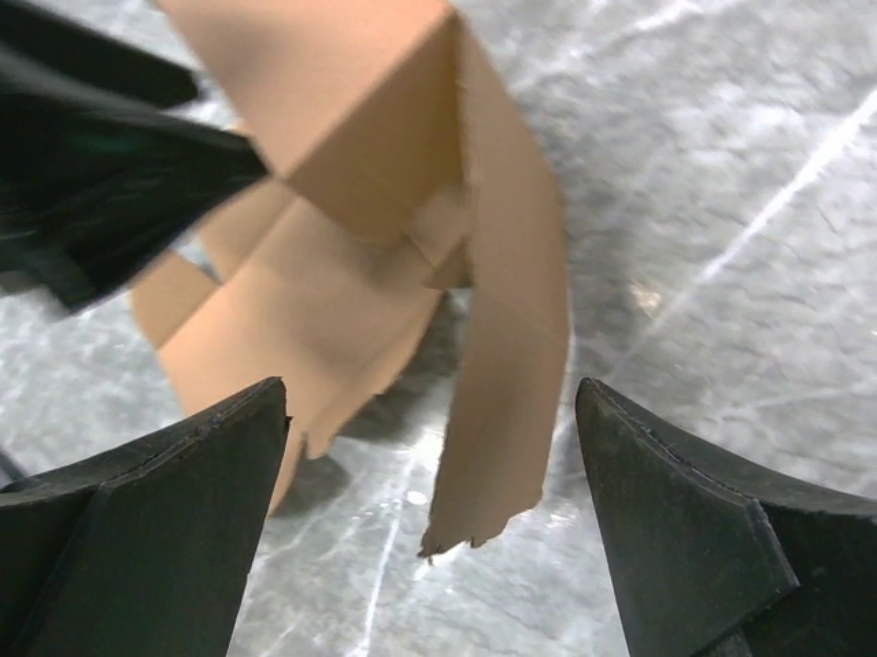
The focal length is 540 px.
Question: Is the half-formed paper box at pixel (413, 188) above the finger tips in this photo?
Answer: Yes.

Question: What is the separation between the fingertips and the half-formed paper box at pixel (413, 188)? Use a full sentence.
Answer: The Euclidean distance from the gripper fingertips to the half-formed paper box at pixel (413, 188) is 0.063 m.

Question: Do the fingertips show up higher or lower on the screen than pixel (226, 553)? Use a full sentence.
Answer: The fingertips are higher in the frame.

